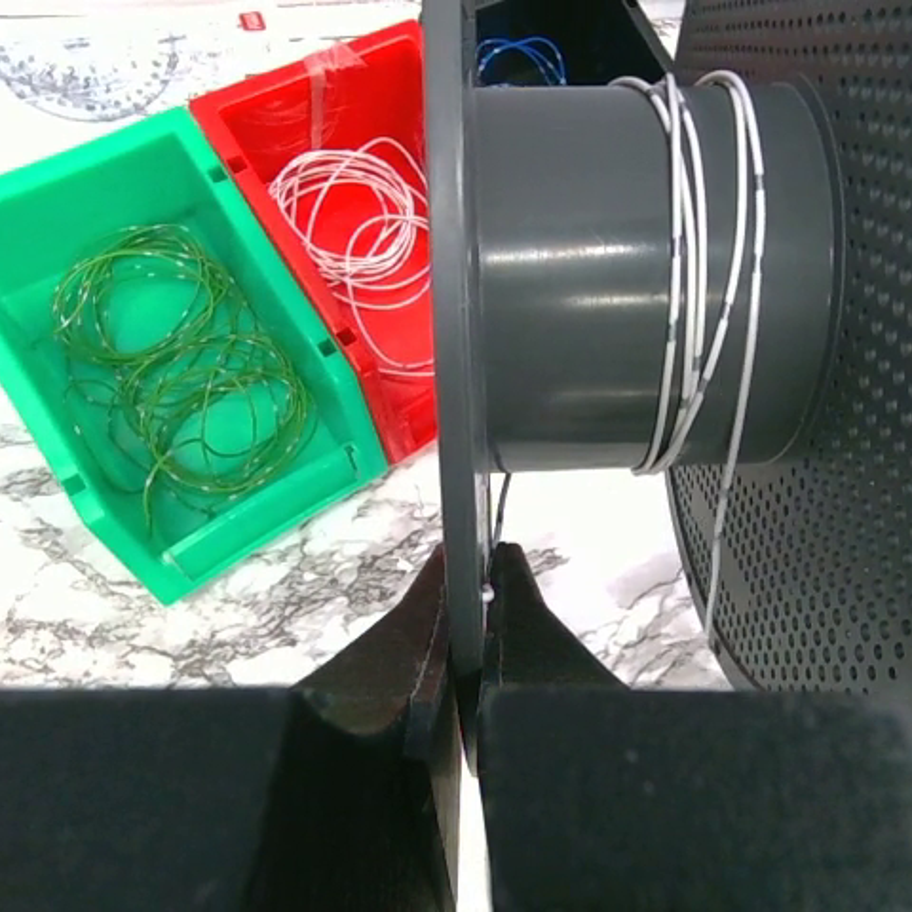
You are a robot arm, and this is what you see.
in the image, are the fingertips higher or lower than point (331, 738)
Higher
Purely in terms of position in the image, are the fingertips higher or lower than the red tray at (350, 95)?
Lower
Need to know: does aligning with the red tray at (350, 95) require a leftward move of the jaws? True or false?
True
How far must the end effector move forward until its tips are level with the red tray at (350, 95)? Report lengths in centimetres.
29.4 centimetres
